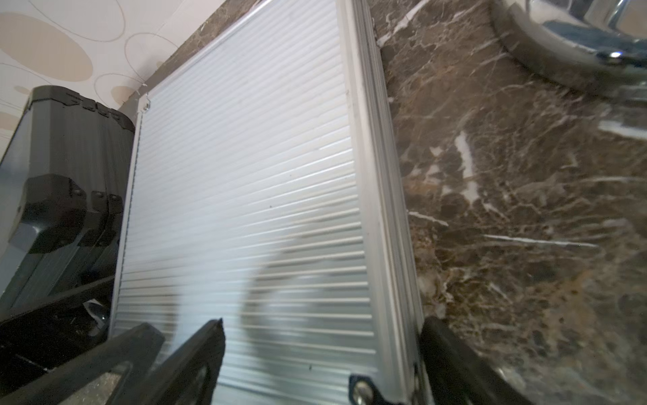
Query: In end-effector terms, how much left/right and up/down until the tool tip points at the ribbed silver case at (244, 174) (cm)?
Result: 4.2 centimetres to the left, 4.6 centimetres up
Query: Along the approach direction, how far is the ribbed silver case at (244, 174) past the fingertips (cm)?
Result: 5.0 centimetres
